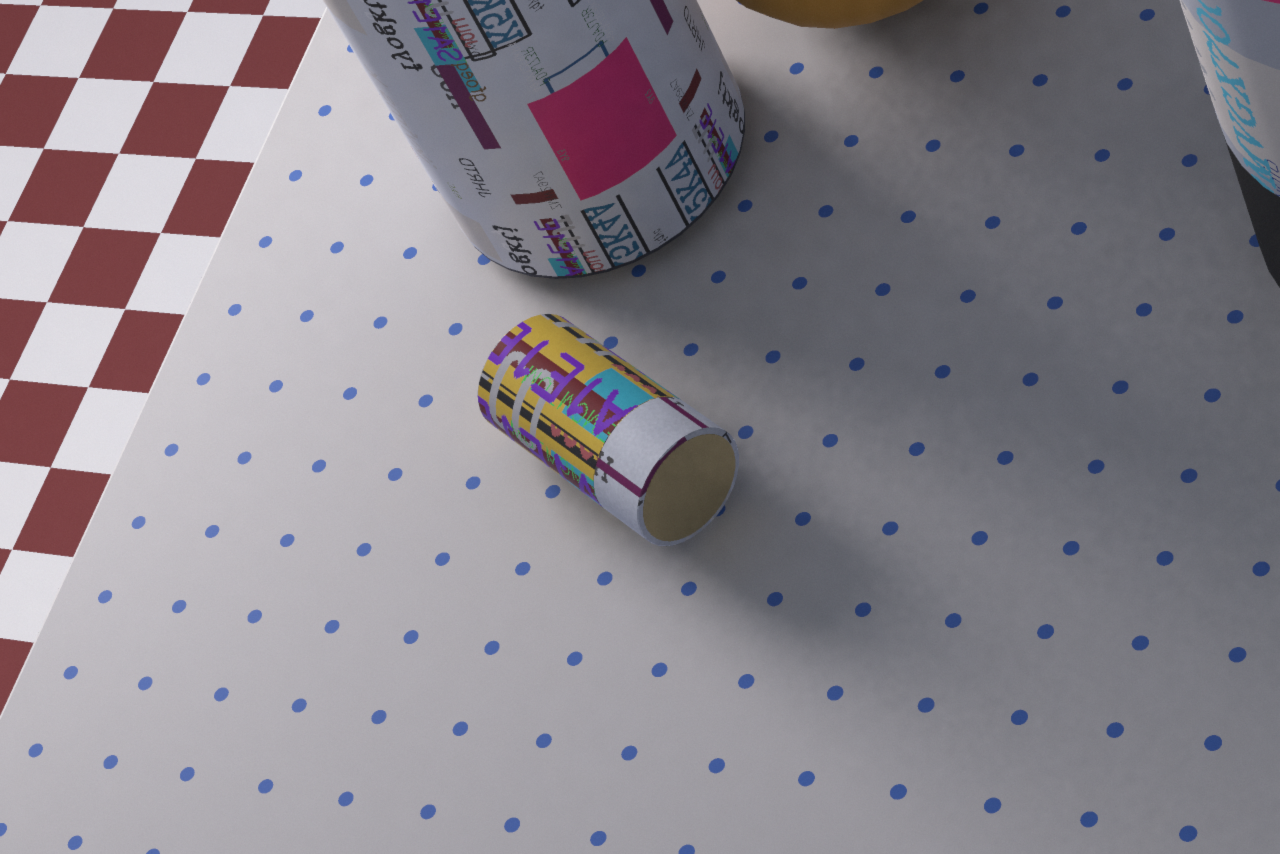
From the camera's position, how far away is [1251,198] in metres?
0.665

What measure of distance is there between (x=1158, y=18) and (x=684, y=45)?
0.326ft

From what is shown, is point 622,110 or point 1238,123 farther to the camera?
point 622,110

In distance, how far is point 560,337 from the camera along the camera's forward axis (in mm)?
707

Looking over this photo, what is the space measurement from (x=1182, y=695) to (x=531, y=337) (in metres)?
0.150

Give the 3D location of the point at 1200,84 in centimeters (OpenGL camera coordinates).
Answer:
(11.3, 6.9, -72.2)

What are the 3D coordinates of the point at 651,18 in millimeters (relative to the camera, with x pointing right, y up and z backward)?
(2, 80, -705)

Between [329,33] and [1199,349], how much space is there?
0.761 feet

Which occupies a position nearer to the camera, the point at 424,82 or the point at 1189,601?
the point at 1189,601

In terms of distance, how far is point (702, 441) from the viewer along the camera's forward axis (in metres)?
0.686

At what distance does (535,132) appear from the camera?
70.5cm

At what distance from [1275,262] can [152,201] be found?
116.9 centimetres

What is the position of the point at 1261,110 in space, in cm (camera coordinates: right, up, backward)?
(10.9, 5.5, -62.6)

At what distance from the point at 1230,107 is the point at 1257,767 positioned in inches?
4.61

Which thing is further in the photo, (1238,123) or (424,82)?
(424,82)

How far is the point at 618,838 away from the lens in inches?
26.21

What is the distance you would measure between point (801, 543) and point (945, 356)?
0.049 metres

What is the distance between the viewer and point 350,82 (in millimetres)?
803

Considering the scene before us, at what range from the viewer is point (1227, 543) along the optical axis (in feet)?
2.160

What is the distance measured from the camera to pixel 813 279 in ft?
2.384

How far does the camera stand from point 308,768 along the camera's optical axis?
69.9 centimetres
